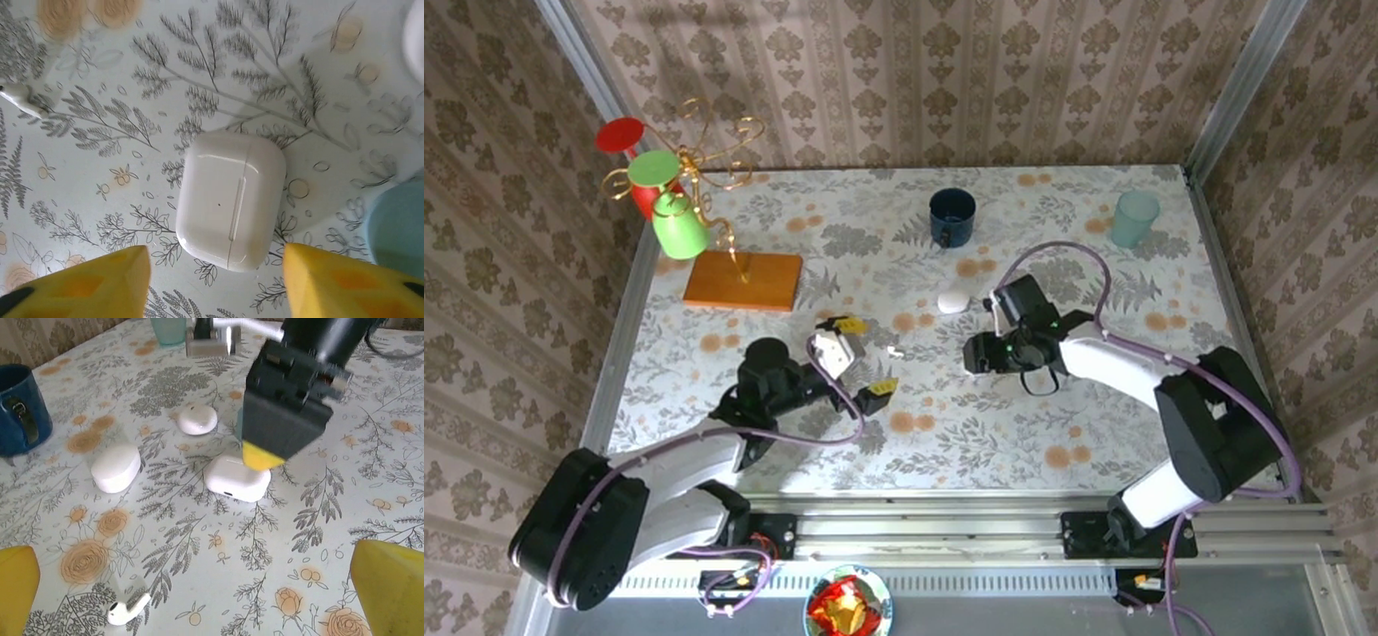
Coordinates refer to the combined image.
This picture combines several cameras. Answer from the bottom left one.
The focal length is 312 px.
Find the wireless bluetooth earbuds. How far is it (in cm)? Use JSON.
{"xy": [121, 616], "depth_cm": 21.0}
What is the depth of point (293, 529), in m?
0.26
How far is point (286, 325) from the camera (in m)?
0.23
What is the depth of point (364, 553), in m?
0.09
